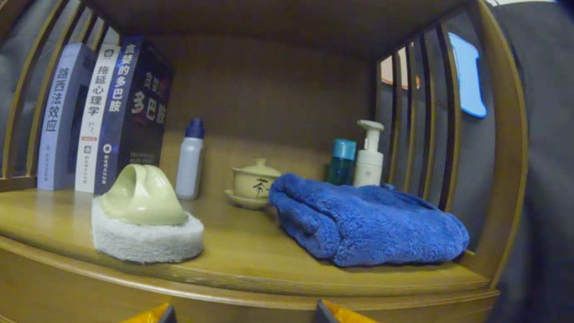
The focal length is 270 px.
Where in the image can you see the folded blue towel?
(369, 221)
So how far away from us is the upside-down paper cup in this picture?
not in this picture
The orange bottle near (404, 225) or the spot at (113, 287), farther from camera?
not in frame
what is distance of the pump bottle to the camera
approximately 44 cm
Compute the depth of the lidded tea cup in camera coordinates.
approximately 39 cm
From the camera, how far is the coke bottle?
no coke bottle in view
